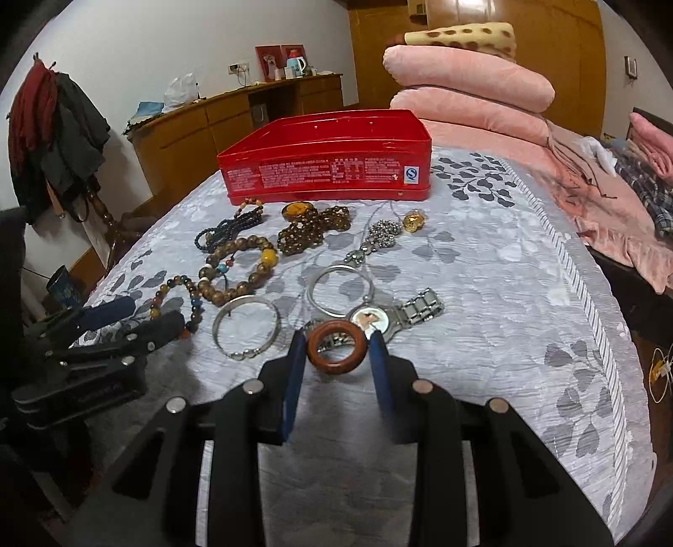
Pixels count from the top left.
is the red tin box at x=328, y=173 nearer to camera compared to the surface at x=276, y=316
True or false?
false
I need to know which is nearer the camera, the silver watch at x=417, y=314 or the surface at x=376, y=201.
the silver watch at x=417, y=314
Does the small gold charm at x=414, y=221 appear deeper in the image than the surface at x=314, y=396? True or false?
true
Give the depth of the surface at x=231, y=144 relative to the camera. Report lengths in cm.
151.1 centimetres
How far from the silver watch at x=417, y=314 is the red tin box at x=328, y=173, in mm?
177 millimetres
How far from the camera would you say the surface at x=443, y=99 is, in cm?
70.4 centimetres
